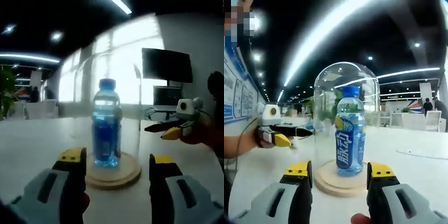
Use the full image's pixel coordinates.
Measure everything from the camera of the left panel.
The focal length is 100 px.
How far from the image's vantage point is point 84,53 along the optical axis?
97.15 inches

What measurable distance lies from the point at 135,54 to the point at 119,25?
42.94 inches

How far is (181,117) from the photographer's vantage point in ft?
0.798

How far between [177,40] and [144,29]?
0.704m

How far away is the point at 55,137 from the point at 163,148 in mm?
513

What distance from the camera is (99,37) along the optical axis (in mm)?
2089

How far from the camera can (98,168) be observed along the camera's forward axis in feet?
0.728

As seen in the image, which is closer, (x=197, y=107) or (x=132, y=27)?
(x=197, y=107)

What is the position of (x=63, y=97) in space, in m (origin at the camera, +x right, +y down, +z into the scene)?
(-1.842, -0.538, 3.405)

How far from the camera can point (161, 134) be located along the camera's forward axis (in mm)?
528

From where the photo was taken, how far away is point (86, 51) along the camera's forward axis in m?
2.438

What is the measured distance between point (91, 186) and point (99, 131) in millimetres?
127

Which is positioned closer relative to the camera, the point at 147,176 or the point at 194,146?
the point at 147,176

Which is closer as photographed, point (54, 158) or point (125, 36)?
point (54, 158)

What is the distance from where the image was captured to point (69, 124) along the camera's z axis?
0.776 meters

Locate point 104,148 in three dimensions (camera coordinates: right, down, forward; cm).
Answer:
(-1.8, 8.1, 21.0)

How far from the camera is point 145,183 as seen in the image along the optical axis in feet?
0.568
